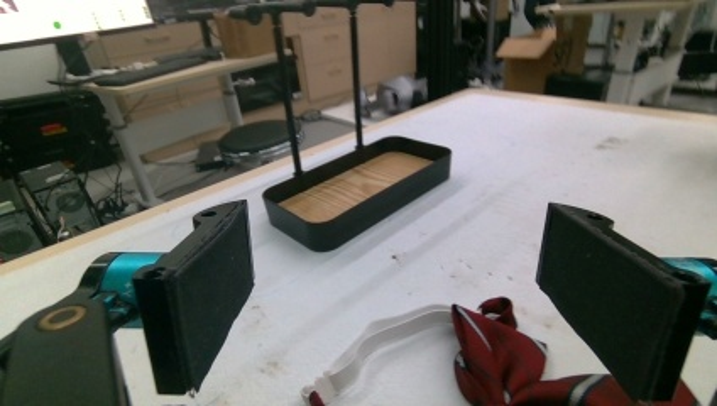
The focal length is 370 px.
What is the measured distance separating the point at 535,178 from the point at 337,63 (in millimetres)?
2888

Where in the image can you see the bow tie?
(516, 359)

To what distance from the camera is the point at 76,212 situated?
1.373m

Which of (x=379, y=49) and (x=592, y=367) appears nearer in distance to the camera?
(x=592, y=367)

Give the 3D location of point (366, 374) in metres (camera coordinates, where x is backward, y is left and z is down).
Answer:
(-0.209, -0.005, 0.099)

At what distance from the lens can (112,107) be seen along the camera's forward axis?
1.495 meters

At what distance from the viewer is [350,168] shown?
43.5cm

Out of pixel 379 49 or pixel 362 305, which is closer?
pixel 362 305

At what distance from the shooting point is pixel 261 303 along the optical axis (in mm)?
267

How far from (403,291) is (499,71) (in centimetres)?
398.2

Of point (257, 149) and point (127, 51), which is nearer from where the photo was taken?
point (257, 149)

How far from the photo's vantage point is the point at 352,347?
8.36 inches

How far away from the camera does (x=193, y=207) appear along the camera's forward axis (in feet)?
1.335

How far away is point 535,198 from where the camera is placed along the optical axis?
362 mm

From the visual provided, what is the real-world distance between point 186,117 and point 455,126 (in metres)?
1.618

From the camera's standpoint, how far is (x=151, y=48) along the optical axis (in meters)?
2.107

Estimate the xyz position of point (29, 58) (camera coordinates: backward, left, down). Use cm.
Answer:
(-220.1, 198.0, -86.8)

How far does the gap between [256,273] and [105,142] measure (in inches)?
101.91
